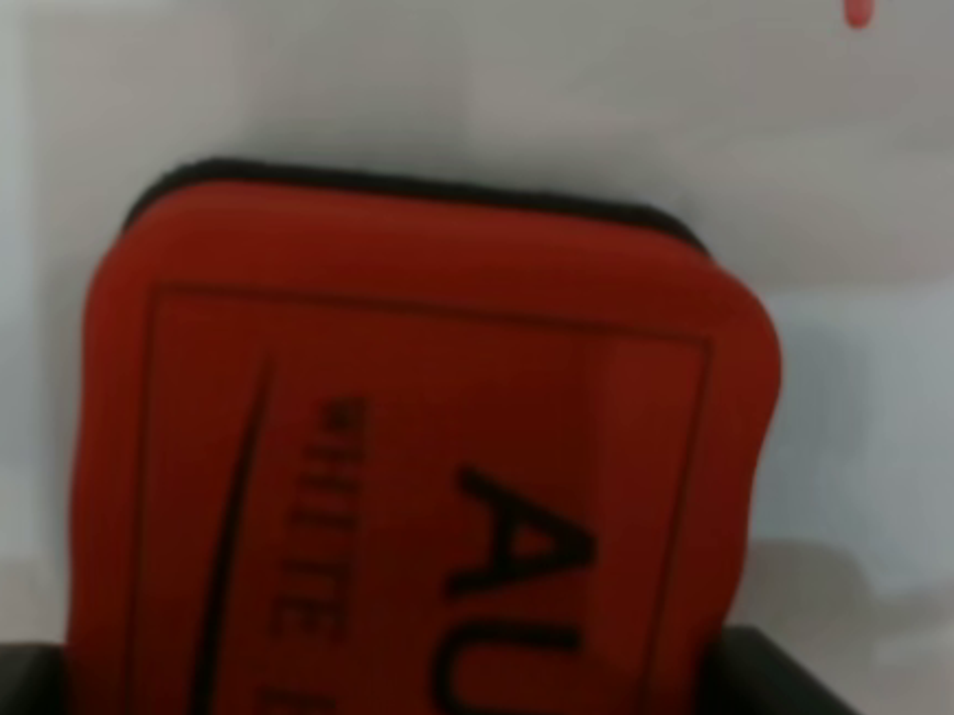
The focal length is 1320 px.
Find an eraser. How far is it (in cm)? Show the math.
Pixel: (424, 562)
Opposite edges: (71, 524), (738, 573)
Apparent size = sqrt((738 - 71)^2 + (573 - 524)^2) = 669 px
Physical size: about 5.5 cm
Depth = focal length * physical size / apparent size = 1320 * 5.5 / 669 = 10.9 cm
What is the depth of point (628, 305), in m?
0.104
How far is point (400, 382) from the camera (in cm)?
10.5
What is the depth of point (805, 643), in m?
0.139
